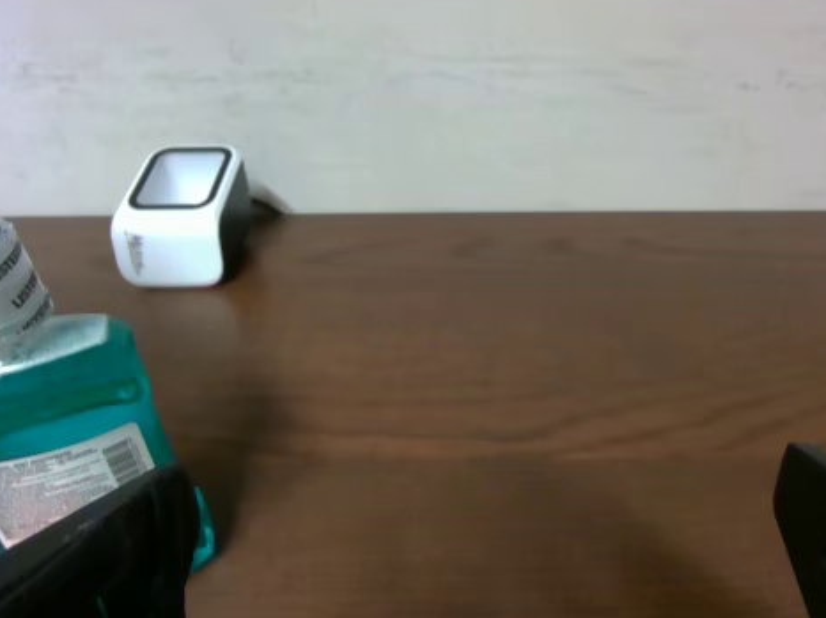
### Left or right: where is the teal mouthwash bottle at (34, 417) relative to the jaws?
From what I can see, left.

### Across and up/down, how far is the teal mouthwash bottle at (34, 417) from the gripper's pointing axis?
Shift 0.143 m to the left and 0.042 m down.

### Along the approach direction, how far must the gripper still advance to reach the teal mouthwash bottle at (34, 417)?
0.080 m.

